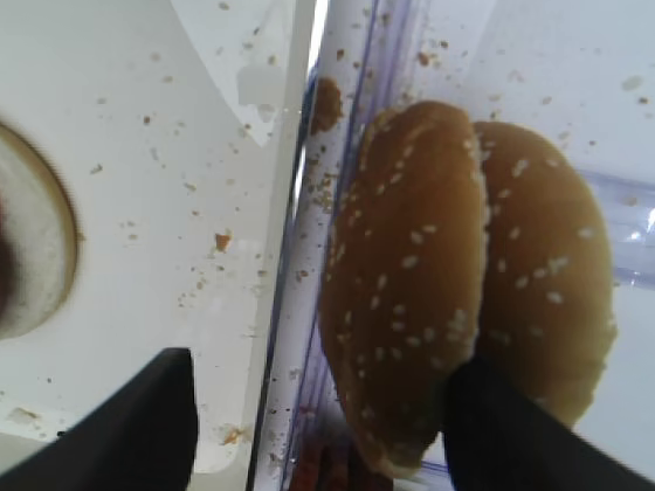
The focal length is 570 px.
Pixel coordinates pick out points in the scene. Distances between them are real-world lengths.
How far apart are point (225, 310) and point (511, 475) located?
0.484 feet

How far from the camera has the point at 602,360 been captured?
119 mm

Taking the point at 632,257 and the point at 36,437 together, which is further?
the point at 36,437

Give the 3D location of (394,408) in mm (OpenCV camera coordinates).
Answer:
(13, 33, 115)

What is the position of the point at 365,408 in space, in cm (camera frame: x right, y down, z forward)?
(0.8, 3.4, 12.1)

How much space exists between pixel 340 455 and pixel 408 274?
127 mm

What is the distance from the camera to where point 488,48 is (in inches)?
6.57

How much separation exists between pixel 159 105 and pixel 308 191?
5.5 centimetres

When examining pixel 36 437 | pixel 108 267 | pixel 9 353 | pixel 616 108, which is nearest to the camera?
pixel 616 108

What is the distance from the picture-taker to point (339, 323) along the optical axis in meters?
0.128

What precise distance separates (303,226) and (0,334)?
0.122 metres

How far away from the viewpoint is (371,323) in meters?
0.116

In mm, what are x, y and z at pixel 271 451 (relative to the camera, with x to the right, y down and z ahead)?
(-24, 90, 253)

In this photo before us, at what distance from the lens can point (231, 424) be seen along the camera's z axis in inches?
9.62

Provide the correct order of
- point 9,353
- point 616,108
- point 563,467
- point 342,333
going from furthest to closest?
1. point 9,353
2. point 616,108
3. point 342,333
4. point 563,467

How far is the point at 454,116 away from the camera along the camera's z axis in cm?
12.4

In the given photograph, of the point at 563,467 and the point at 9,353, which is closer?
the point at 563,467

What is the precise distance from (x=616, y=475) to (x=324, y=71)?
5.32 inches

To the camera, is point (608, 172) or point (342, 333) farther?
point (608, 172)

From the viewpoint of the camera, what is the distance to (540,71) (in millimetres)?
168

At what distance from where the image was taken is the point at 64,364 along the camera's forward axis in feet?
0.778

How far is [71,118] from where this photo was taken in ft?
0.613

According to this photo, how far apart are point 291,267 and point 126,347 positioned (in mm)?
78
